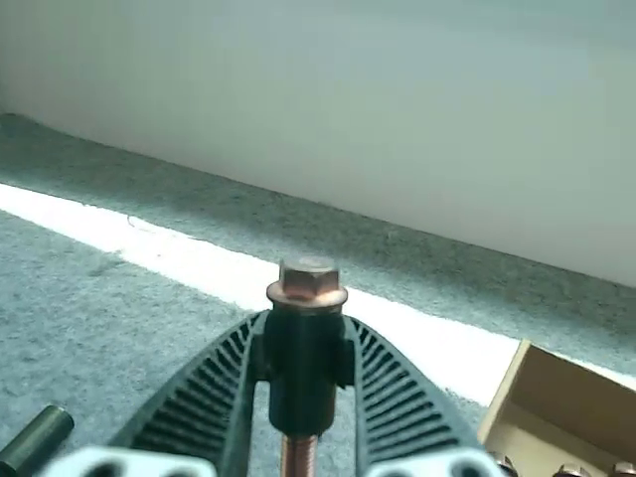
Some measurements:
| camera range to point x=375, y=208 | 49.3 cm |
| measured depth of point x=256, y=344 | 11.1 cm |
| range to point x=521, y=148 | 41.2 cm |
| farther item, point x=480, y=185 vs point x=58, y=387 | point x=480, y=185 |
